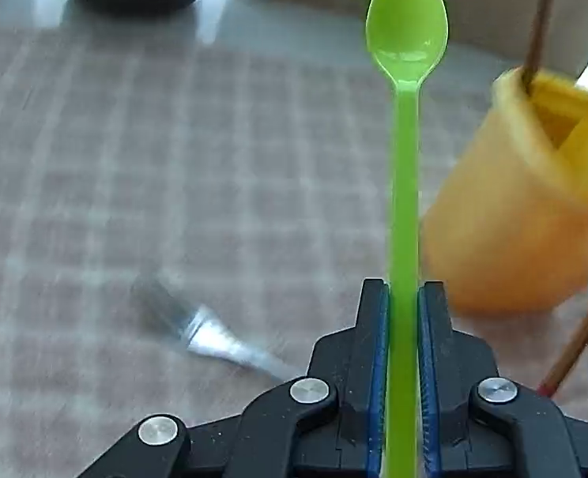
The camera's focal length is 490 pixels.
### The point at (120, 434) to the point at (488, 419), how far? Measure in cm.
roughly 20.1 centimetres

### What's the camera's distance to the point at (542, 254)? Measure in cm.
roughly 25.2 centimetres

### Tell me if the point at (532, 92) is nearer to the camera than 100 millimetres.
no

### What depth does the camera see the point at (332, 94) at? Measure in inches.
roughly 16.5 inches

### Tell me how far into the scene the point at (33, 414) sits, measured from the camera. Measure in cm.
roughly 21.0 centimetres

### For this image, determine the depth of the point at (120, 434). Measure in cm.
roughly 22.0 centimetres

